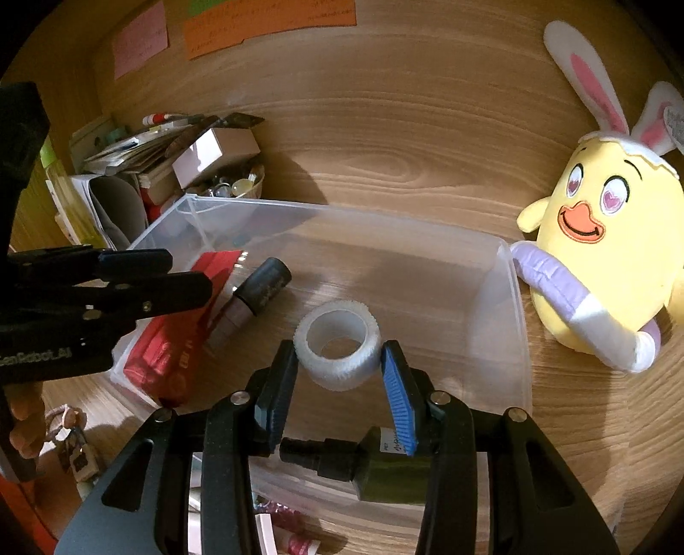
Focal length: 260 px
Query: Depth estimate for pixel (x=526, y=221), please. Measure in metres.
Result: around 0.215 m
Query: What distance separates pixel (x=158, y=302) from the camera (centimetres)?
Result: around 9.7 cm
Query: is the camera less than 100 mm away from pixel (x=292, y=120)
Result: no
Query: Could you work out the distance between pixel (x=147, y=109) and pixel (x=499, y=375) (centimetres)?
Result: around 49.6 cm
